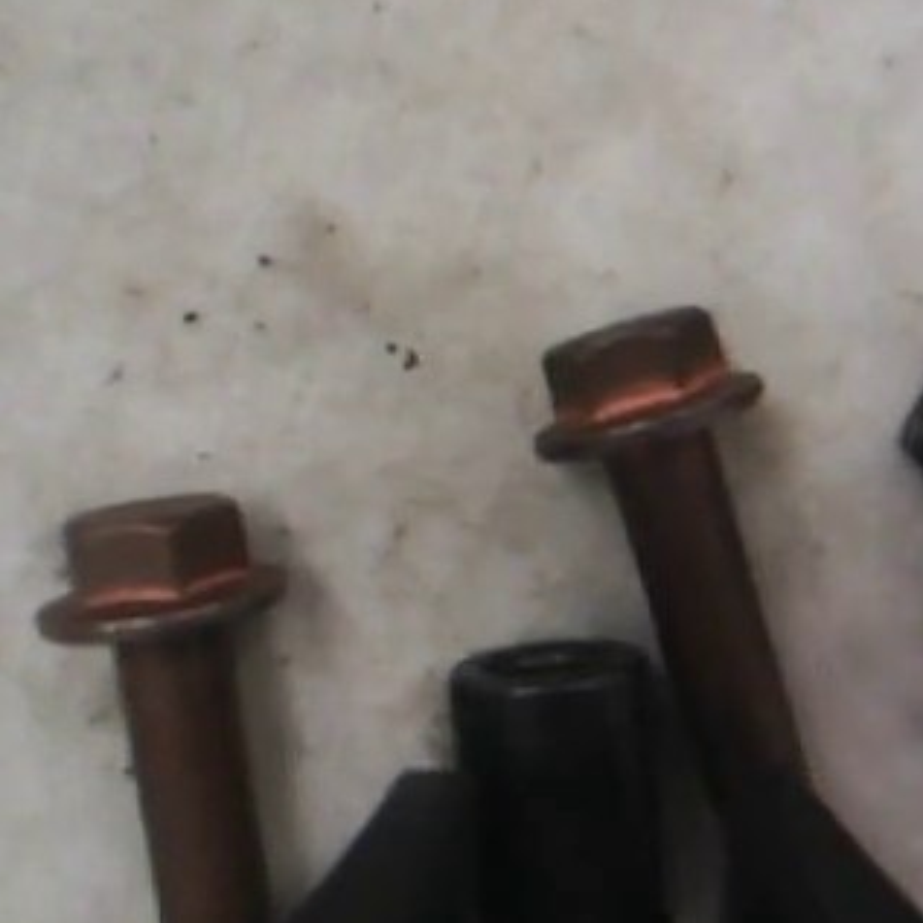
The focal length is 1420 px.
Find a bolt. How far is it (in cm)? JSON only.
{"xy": [167, 572], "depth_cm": 11.5}
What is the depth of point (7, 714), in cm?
12.9
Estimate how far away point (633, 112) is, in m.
0.129
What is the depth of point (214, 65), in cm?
12.7
